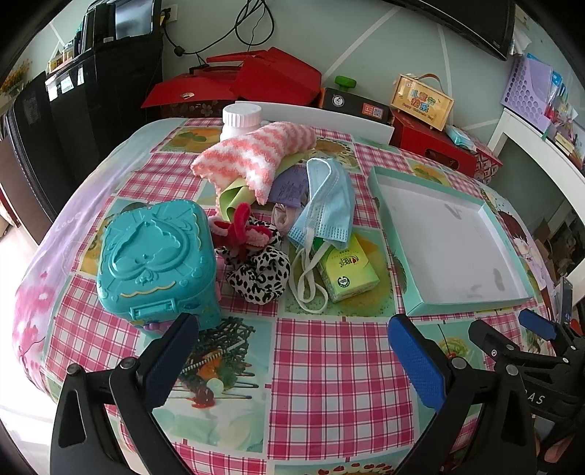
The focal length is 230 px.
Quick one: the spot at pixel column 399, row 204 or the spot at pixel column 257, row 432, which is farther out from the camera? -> The spot at pixel column 399, row 204
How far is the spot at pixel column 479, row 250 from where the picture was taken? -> Roughly 10.9 inches
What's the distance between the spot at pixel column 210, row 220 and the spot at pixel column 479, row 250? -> Roughly 15.5 inches
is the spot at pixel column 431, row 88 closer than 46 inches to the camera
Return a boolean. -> True
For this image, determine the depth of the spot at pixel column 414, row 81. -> Roughly 19.1 inches
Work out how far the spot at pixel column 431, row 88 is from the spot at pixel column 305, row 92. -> Roughly 17.2 inches
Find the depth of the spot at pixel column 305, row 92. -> Roughly 17.0 inches
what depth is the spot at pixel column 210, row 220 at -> Roughly 6.7 inches
